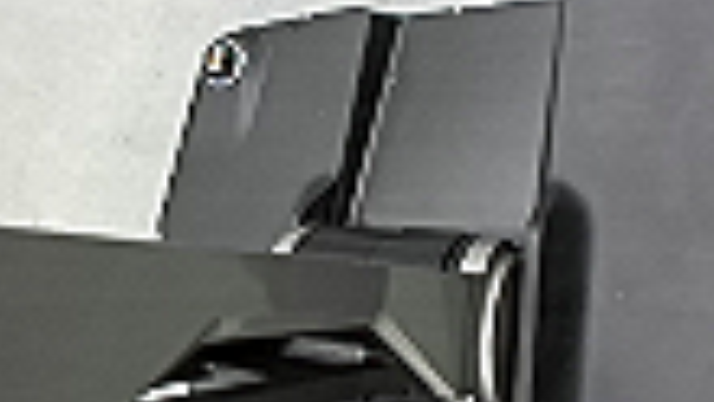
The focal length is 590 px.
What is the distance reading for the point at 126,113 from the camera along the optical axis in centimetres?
117.5

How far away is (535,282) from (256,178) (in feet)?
1.03

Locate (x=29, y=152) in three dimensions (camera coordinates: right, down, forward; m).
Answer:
(-0.705, -0.107, 1.321)

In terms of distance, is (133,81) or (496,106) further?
(133,81)

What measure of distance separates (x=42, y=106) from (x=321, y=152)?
1014mm

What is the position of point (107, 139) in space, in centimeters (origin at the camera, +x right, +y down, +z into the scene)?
(-49.0, -12.3, 119.4)

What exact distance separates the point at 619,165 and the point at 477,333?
16.7cm

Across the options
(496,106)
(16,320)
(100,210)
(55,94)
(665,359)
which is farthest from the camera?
(55,94)

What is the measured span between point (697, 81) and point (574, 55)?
93 mm

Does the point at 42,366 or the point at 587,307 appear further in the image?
the point at 587,307

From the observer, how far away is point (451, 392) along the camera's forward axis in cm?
33.4

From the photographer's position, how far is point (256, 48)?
640mm

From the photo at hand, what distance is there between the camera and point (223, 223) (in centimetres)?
60.0

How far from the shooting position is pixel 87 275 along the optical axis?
0.17 metres

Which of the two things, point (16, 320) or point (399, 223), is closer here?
point (16, 320)

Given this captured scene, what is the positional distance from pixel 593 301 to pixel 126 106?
1.03 m

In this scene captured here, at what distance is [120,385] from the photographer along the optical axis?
0.17 metres

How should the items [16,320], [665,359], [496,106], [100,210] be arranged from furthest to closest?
[100,210], [496,106], [665,359], [16,320]

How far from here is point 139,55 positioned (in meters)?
1.18

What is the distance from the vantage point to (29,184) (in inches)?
51.25

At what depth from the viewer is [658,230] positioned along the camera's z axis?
1.259ft

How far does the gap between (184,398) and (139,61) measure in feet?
3.51

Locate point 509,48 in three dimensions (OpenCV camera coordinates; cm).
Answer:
(14.3, -14.3, 53.6)
